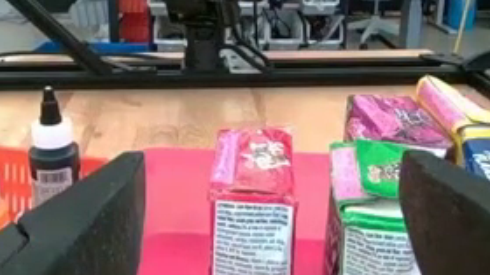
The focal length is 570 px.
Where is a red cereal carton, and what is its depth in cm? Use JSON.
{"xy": [254, 177], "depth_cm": 25.9}
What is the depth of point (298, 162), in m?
0.41
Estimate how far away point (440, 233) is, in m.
0.09
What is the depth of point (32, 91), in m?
0.75
